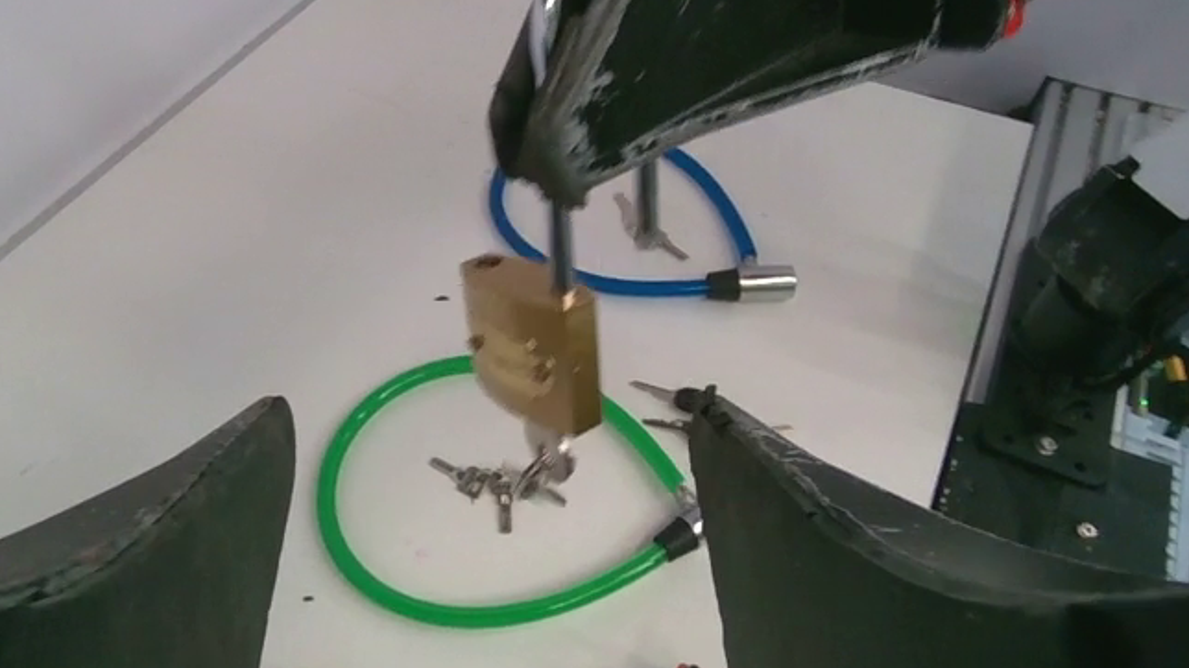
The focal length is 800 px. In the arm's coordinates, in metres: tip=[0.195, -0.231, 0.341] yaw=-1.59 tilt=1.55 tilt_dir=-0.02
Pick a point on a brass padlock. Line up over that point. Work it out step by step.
Brass padlock: pixel (530, 342)
Going straight down, the gripper lands at: (494, 413)
Error right in the image ≈ 0.008 m
Error up in the image ≈ 0.004 m
Image right, in the arm's axes = (cos(yaw), sin(yaw)) = (cos(-1.59), sin(-1.59)) = (-0.019, -1.000)
Image up, in the arm's axes = (-sin(yaw), cos(yaw)) = (1.000, -0.019)
Move = error right × image right + error up × image up = 0.008 × (-0.019, -1.000) + 0.004 × (1.000, -0.019) = (0.004, -0.008) m
New position = tip + move = (0.195, -0.231) + (0.004, -0.008) = (0.199, -0.239) m
Length of the move = √(0.004² + (-0.008)²) = 0.009 m
Lined up before moving (within 0.02 m)? 0.009 < 0.02, so yes
